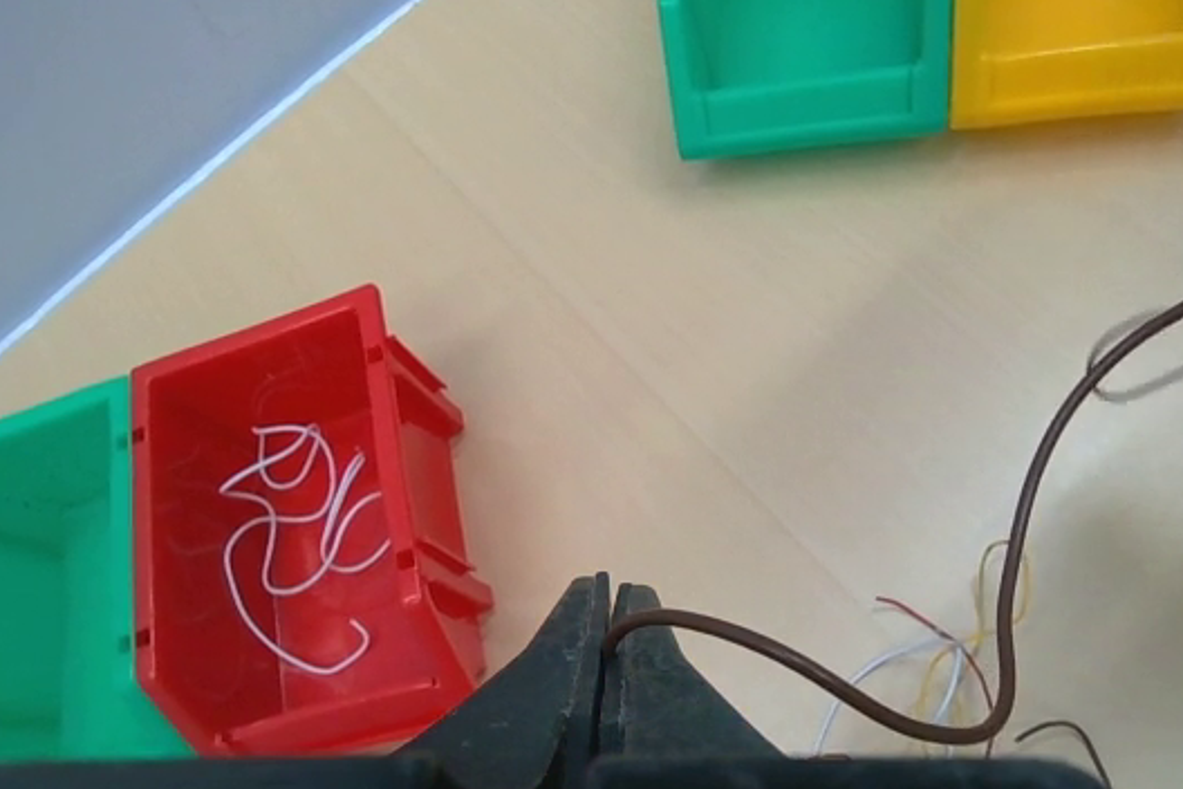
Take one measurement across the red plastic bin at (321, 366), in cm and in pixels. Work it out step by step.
True size ≈ 12.7 cm
Edge pixels: (138, 554), (456, 502)
Apparent size = √((456 - 138)² + (554 - 502)²) = 322 px
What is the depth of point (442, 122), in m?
0.487
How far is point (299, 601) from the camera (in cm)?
40.6
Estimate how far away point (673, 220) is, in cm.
43.0
